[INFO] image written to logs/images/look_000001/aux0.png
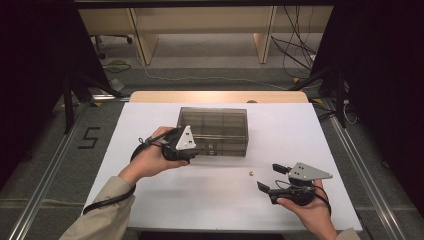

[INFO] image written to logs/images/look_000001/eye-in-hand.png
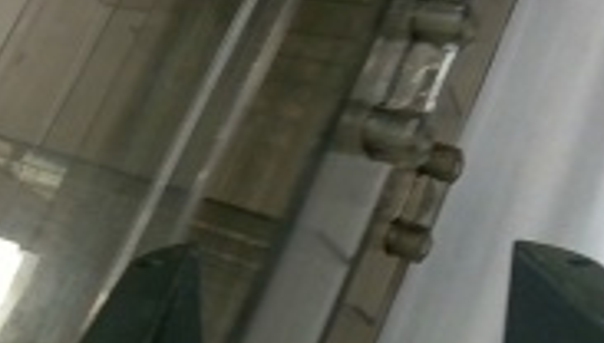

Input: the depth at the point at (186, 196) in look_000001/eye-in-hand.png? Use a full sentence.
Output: From where the picture was taken, the point at (186, 196) in look_000001/eye-in-hand.png is about 13.1 centimetres away.
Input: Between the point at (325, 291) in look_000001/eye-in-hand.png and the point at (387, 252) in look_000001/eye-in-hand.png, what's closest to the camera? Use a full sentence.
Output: Out of the point at (325, 291) in look_000001/eye-in-hand.png and the point at (387, 252) in look_000001/eye-in-hand.png, closest to the camera is the point at (325, 291) in look_000001/eye-in-hand.png.
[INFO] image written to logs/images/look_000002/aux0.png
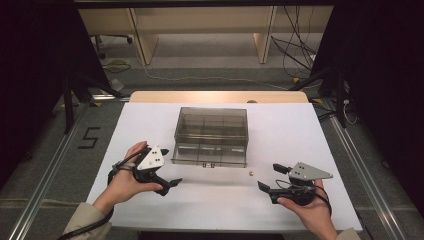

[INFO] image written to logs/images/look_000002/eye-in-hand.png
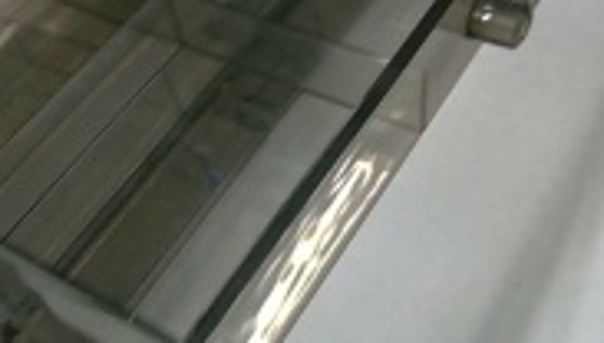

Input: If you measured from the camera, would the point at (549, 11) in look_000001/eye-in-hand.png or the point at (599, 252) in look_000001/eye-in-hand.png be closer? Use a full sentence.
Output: Of the point at (549, 11) in look_000001/eye-in-hand.png and the point at (599, 252) in look_000001/eye-in-hand.png, the lower depth value goes to the point at (599, 252) in look_000001/eye-in-hand.png.
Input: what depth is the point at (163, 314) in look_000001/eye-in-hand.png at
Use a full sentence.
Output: The scene depth at the point at (163, 314) in look_000001/eye-in-hand.png is 8.3 centimetres.
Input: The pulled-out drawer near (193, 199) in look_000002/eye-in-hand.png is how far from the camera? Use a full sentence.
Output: The image puts the pulled-out drawer near (193, 199) in look_000002/eye-in-hand.png at a depth of 22.7 centimetres.
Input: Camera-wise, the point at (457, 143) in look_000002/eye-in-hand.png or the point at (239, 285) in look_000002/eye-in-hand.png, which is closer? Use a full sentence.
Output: In the depth comparison of the point at (457, 143) in look_000002/eye-in-hand.png and the point at (239, 285) in look_000002/eye-in-hand.png, the closer one is the point at (239, 285) in look_000002/eye-in-hand.png.
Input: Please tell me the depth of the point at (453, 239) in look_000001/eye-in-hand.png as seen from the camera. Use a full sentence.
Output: From where the picture was taken, the point at (453, 239) in look_000001/eye-in-hand.png is about 21.7 centimetres away.
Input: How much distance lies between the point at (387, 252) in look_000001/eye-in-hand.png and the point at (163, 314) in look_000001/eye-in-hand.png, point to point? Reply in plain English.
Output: Straight-line distance, the point at (387, 252) in look_000001/eye-in-hand.png to the point at (163, 314) in look_000001/eye-in-hand.png: 12.4 centimetres.
